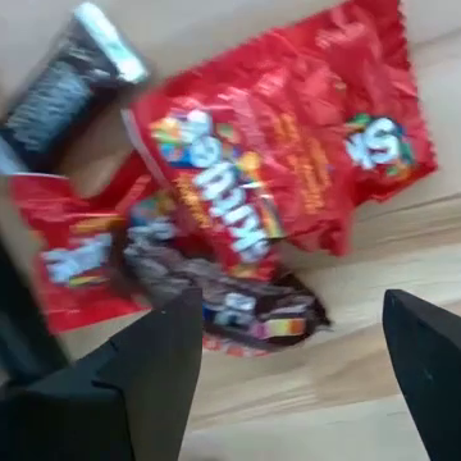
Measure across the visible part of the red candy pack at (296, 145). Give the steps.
Physical span ≈ 8.9 cm
Edge pixels: (175, 190), (418, 100)
Span in pixels = sqrt((418 - 175)^2 + (190 - 100)^2) = 259 px
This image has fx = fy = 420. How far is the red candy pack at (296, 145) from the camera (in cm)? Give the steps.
Depth = focal length * physical span / span in pixels = 420 * 8.9 / 259 = 14.4 cm
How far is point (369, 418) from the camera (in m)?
0.198
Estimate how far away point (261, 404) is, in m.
0.203
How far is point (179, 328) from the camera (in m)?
0.083
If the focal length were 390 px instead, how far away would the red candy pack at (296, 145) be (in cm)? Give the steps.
Depth = focal length * physical span / span in pixels = 390 * 8.9 / 259 = 13.4 cm
